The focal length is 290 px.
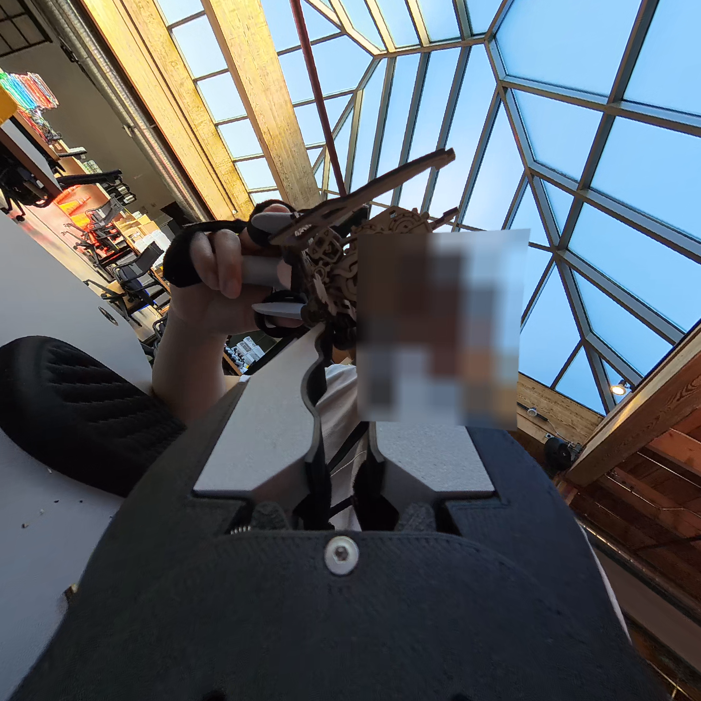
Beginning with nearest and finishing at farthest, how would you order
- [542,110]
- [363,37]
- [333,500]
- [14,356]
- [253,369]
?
[14,356] → [333,500] → [253,369] → [542,110] → [363,37]

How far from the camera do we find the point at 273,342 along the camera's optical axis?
3815mm

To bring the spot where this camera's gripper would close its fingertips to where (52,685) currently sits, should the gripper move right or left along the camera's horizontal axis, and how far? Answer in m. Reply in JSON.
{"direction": "left", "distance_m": 0.040}

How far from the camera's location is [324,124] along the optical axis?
376.9cm

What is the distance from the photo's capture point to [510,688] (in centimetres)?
3.8

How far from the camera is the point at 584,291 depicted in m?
4.13

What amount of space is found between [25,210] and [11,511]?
6.02 m

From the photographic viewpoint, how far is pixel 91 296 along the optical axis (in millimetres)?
449

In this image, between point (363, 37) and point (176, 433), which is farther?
point (363, 37)

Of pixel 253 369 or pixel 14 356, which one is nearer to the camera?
pixel 14 356

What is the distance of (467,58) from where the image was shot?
4.24 metres

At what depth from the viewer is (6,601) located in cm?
9.7

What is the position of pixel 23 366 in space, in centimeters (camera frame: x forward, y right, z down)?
(16.7, -18.6, 0.9)

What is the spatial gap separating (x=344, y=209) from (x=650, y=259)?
442.0 centimetres

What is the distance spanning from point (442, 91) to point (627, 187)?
3228 mm

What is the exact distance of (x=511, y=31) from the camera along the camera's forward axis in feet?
12.17

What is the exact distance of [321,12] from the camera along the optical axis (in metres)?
4.81

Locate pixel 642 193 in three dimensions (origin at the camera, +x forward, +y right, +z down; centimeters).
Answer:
(296.8, 294.6, -158.3)

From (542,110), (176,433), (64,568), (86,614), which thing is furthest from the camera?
(542,110)

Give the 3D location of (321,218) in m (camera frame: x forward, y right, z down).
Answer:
(0.122, -0.012, -0.054)

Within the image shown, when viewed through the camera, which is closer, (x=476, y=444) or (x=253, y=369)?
(x=476, y=444)

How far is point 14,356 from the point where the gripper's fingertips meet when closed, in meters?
0.20

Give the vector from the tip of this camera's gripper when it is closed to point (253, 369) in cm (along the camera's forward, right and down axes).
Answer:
(143.7, -52.5, 11.6)

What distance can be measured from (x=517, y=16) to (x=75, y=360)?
18.655 feet

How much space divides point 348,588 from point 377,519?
29.4 centimetres

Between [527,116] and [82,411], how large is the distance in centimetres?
556.3

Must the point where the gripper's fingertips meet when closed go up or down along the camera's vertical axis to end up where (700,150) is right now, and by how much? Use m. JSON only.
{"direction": "up", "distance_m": 1.629}
